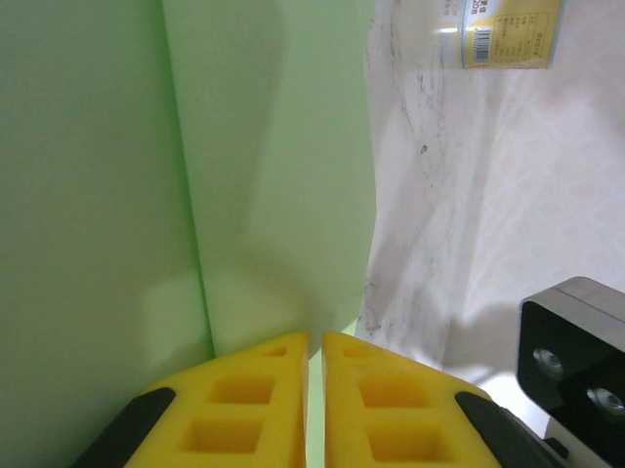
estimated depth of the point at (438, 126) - 25.8 centimetres
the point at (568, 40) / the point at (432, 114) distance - 54.2 centimetres
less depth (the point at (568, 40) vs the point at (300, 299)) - the point at (300, 299)
